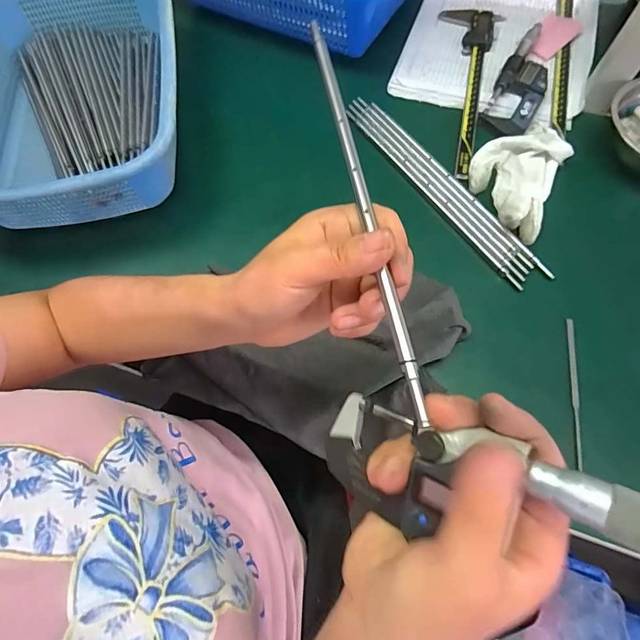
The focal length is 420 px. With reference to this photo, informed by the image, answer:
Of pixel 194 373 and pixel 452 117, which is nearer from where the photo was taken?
pixel 194 373

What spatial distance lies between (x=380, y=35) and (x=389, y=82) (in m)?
0.094

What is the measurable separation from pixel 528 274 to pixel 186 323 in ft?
1.045

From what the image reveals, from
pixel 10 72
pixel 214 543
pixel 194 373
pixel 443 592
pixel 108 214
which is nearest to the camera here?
pixel 443 592

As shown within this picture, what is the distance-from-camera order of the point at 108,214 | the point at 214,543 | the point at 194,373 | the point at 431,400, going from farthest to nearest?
the point at 108,214, the point at 194,373, the point at 214,543, the point at 431,400

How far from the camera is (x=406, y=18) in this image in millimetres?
537

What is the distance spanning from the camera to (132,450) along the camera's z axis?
0.254 metres

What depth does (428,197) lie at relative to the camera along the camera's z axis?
43.3 cm

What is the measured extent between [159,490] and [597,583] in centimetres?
69.4

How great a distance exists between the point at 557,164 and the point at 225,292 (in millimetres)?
392

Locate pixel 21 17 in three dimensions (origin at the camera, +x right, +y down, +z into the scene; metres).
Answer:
(-0.357, -0.362, 0.448)

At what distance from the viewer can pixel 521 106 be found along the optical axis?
45.9cm

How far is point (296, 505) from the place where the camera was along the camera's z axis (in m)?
0.442

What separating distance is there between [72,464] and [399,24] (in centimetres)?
61.8

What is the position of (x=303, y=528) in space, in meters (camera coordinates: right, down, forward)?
(-0.019, 0.203, 0.430)

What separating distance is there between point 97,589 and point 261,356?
0.684 ft

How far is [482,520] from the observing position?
152mm

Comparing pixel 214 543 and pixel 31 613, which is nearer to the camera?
pixel 31 613

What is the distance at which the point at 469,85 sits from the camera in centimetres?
48.6

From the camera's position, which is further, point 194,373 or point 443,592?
point 194,373

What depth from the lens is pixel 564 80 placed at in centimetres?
48.0

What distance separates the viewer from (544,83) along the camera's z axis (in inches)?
18.39

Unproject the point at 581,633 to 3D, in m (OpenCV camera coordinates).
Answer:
(0.374, 0.447, 0.665)
